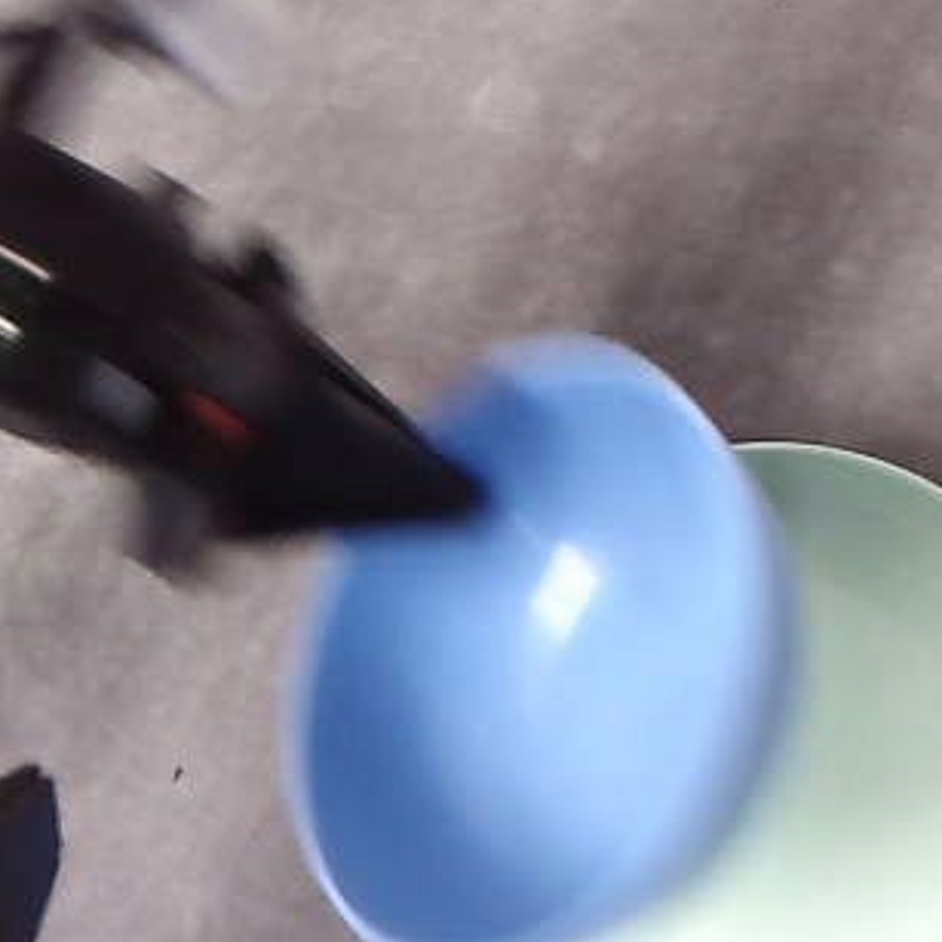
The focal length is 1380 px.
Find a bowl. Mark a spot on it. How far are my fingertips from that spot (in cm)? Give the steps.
Where the fingertips would meet: at (575, 806), depth ≈ 12.3 cm
Bowl: at (541, 645), depth ≈ 34.1 cm
Forward = object depth − fingertip depth = 34.1 − 12.3 = 21.8 cm
Right of the fingertips ≈ -0.7 cm
Down from the fingertips ≈ 1.3 cm
Straight-line distance = √(forward² + right² + down²) = √(21.8² + (-0.7)² + 1.3²) = 21.8 cm
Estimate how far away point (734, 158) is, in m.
0.48
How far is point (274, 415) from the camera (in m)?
0.29
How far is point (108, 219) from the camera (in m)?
0.28
